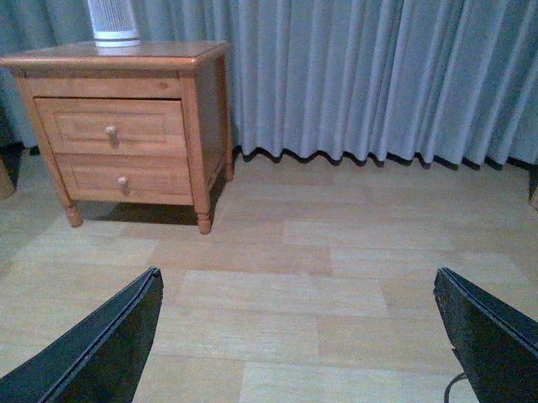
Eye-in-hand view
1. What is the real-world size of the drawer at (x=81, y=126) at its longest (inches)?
Roughly 14.3 inches.
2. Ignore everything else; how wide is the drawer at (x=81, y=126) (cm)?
Somewhere near 13.9 centimetres.
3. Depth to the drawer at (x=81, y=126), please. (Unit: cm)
Estimated at 83.9 centimetres.
